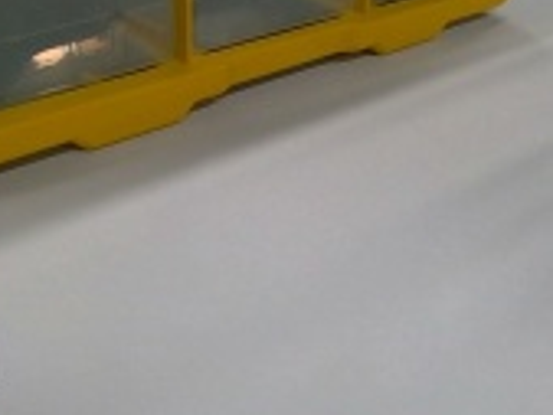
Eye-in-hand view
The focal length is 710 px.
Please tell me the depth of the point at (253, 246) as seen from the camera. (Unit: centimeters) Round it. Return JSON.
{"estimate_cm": 27}
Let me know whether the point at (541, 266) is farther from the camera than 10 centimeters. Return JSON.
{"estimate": true}
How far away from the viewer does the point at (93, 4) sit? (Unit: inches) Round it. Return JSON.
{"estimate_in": 12}
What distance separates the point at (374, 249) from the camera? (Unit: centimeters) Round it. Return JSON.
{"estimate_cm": 27}
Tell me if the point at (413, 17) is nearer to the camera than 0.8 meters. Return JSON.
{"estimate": true}
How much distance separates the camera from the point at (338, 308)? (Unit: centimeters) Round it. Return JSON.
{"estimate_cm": 25}
